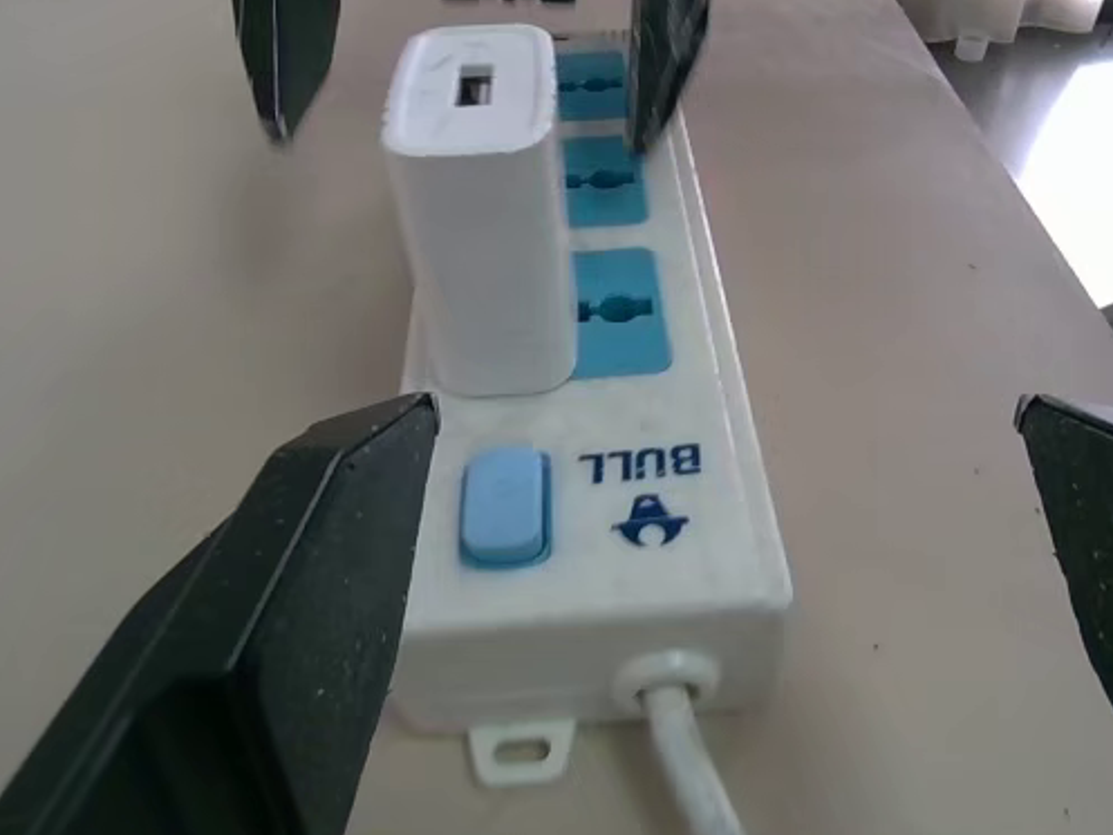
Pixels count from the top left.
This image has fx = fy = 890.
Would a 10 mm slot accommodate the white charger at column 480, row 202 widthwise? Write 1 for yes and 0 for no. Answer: 0
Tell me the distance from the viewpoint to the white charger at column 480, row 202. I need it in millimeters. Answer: The camera is 120 mm from the white charger at column 480, row 202.
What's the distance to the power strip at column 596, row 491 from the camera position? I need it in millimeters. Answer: Depth: 133 mm.
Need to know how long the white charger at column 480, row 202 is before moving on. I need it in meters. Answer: 0.058 m or so.
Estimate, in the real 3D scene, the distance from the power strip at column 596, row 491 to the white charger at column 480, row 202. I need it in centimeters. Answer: The distance is about 4.6 cm.
